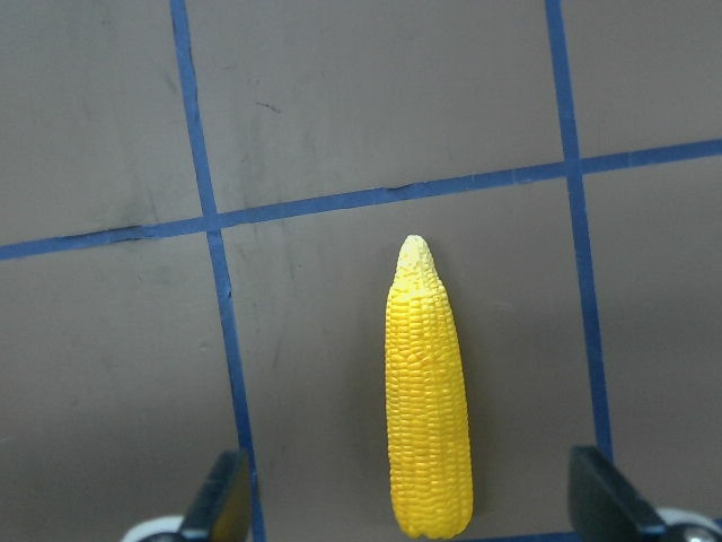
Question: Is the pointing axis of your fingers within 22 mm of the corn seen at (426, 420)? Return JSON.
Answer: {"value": false}

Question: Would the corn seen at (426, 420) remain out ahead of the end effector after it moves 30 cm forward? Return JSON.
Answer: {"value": false}

